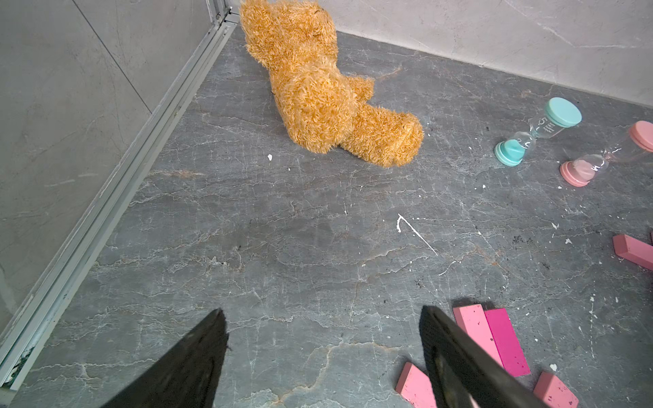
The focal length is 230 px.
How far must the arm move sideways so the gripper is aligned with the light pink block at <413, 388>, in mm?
My estimate is 87 millimeters right.

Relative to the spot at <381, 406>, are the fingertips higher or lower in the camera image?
The fingertips are higher in the camera image.

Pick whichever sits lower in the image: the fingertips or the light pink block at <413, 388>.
The light pink block at <413, 388> is lower in the image.

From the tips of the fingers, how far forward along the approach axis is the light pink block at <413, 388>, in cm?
Roughly 5.8 centimeters ahead of the tips.

